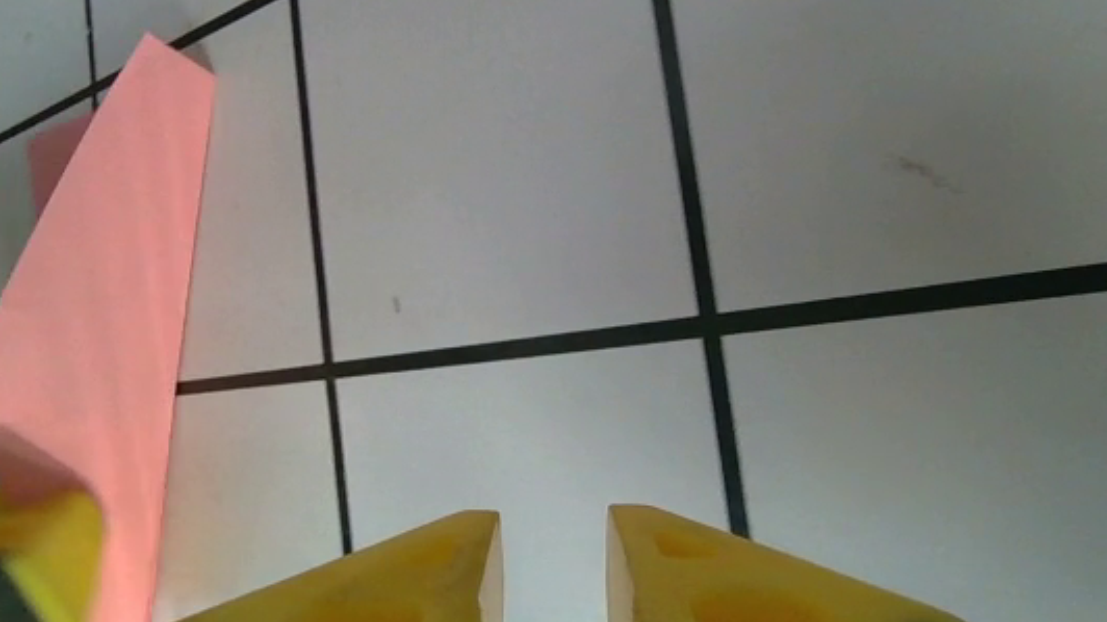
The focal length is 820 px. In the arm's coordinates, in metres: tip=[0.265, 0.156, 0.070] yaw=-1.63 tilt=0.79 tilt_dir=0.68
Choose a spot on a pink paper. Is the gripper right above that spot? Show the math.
Pink paper: pixel (69, 373)
Spot straight below the gripper: (748, 467)
Gap right in the picture ≈ -0.179 m
Gap up in the picture ≈ 0.014 m
Picture right, in the arm's axes = (cos(yaw), sin(yaw)) = (cos(-1.63), sin(-1.63)) = (-0.059, -0.998)
Picture up, in the arm's axes = (-sin(yaw), cos(yaw)) = (0.998, -0.059)
Move = gap right · picture right + gap up · picture up = -0.179 · (-0.059, -0.998) + 0.014 · (0.998, -0.059) = (0.025, 0.178) m
New position = tip + move = (0.265, 0.156) + (0.025, 0.178) = (0.290, 0.334) m
Length of the move = √(0.025² + 0.178²) = 0.180 m
Lined up (within 0.02 m)? 0.180 ≥ 0.02, so no
